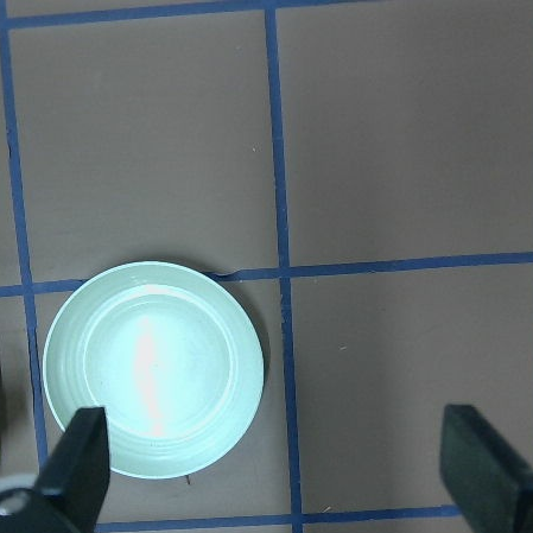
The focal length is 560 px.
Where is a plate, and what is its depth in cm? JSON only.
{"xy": [153, 369], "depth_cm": 51.4}
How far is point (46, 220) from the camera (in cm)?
50.9
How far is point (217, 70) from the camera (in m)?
0.49
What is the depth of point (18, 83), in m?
0.50
